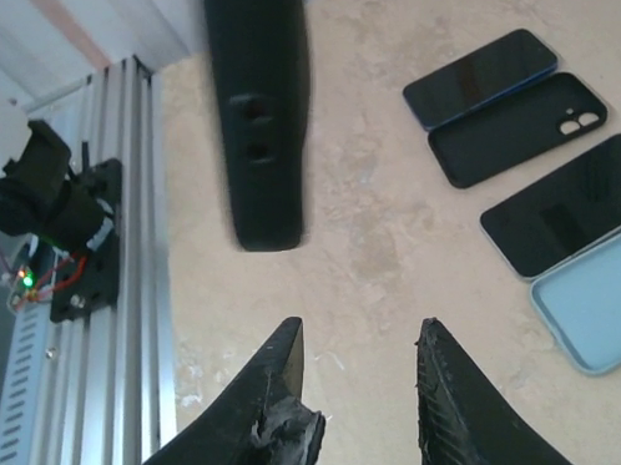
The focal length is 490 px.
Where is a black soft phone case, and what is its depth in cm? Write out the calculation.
Pixel: (518, 127)
Edge pixels: (440, 163), (592, 93)
Span in pixels = √((592 - 440)² + (163 - 93)²) = 167 px
Physical span ≈ 15.1 cm
Distance = focal length × physical span / span in pixels = 490 × 15.1 / 167 = 44.3 cm
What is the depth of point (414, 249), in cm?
41.4
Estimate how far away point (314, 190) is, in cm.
48.5
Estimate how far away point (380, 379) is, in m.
0.361
